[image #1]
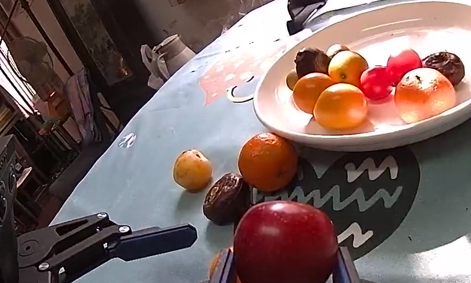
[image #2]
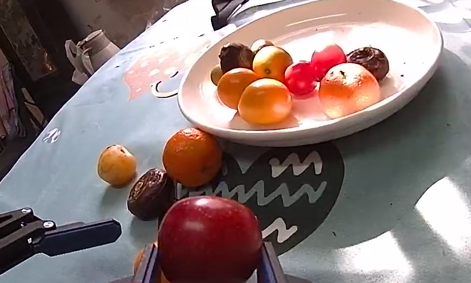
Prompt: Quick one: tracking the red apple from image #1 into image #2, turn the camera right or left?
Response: left

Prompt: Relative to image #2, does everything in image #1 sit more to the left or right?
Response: right

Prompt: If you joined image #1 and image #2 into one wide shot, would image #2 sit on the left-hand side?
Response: no

